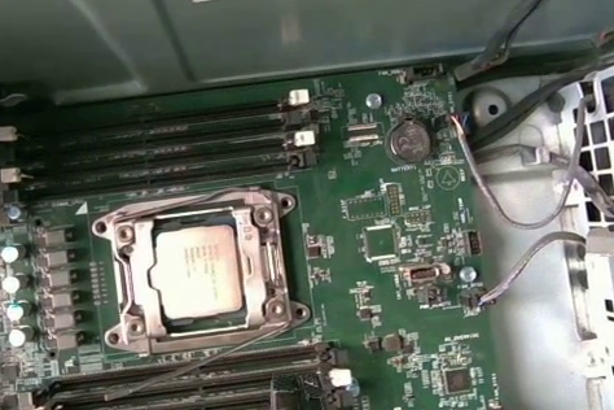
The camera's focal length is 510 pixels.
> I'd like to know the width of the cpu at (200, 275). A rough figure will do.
4 centimeters
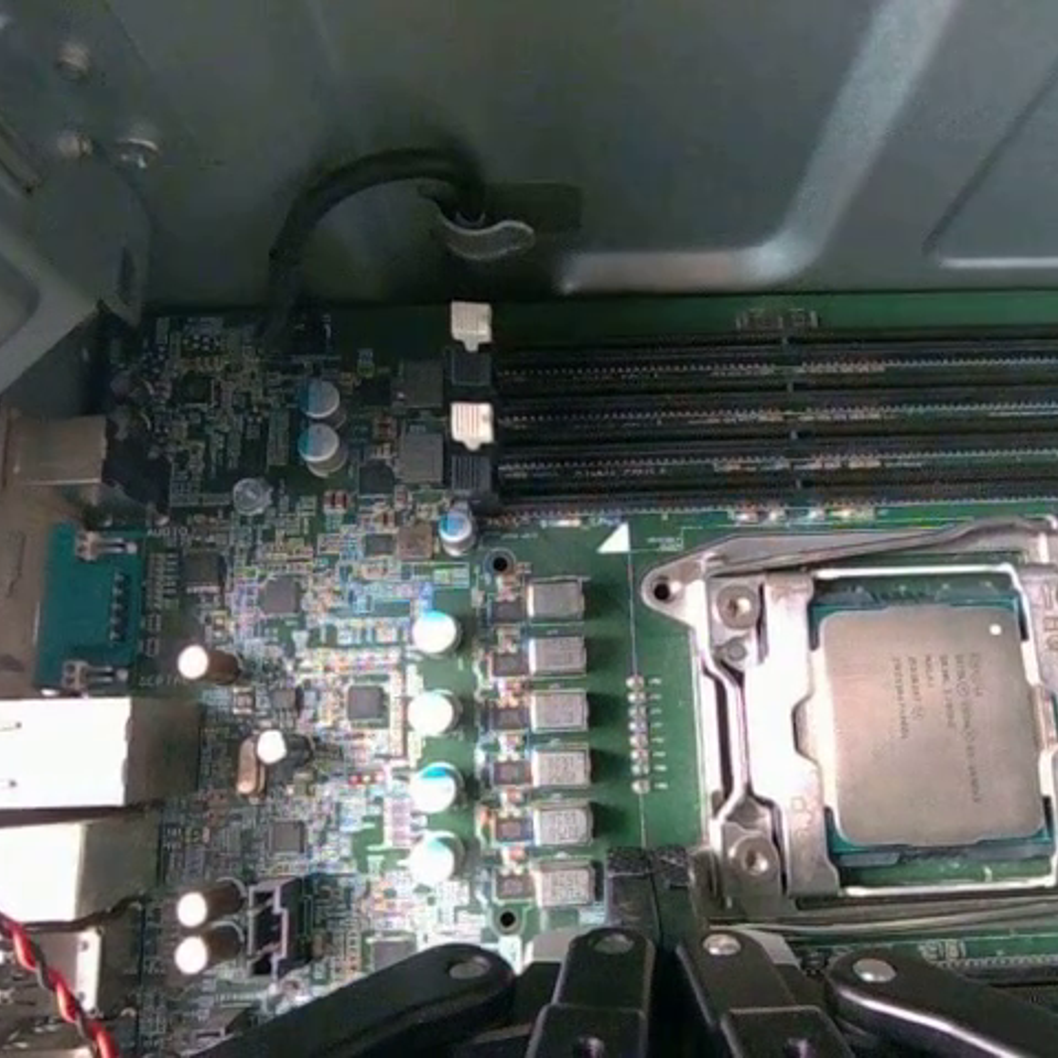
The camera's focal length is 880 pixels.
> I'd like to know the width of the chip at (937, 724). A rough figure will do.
4 centimeters
